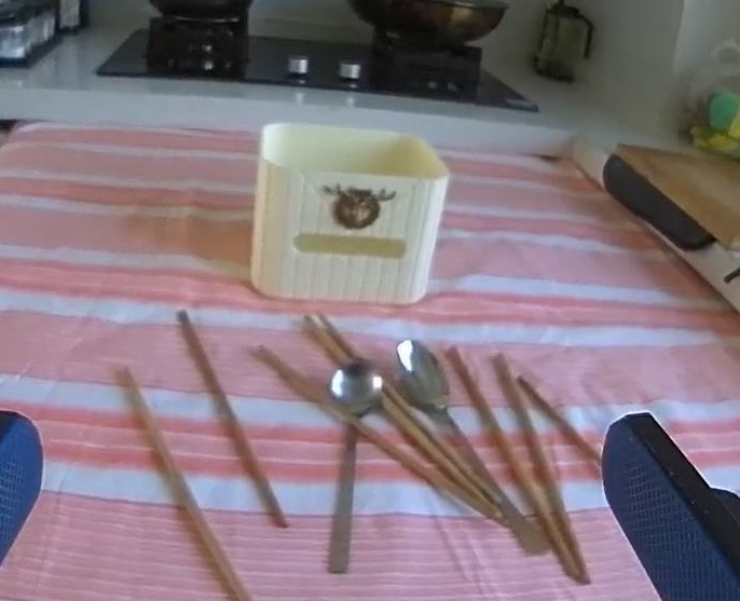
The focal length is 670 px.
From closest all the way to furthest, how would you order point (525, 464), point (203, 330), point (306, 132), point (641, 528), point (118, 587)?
point (641, 528), point (118, 587), point (525, 464), point (203, 330), point (306, 132)

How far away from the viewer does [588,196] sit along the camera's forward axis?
0.941 meters

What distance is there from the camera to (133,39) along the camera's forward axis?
1.193 m

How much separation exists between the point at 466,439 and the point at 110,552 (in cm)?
25.0

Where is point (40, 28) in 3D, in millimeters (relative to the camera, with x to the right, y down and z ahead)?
(-593, -482, 1025)

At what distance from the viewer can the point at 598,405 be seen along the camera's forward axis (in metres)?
0.517

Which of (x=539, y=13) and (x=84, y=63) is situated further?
(x=539, y=13)

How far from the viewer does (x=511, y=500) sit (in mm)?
421

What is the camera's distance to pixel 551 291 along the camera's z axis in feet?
2.179

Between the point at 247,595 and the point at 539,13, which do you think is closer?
the point at 247,595

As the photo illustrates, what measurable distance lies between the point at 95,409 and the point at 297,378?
15.0cm

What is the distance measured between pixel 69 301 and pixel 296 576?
1.032 feet

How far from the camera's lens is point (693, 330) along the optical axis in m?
0.637

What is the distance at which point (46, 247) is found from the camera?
1.924ft

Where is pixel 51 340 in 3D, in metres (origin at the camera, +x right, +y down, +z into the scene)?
(-0.245, 0.035, 0.476)

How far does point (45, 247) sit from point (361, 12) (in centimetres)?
79.6

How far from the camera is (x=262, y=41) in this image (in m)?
1.300

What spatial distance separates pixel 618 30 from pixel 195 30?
0.861 m

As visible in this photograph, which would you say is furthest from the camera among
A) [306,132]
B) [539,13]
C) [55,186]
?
[539,13]

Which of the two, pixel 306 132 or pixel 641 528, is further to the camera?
pixel 306 132

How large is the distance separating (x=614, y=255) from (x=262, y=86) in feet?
1.920

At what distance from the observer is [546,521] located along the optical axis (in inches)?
15.85

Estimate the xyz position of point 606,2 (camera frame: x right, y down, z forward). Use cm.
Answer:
(53.2, -63.5, 129.4)
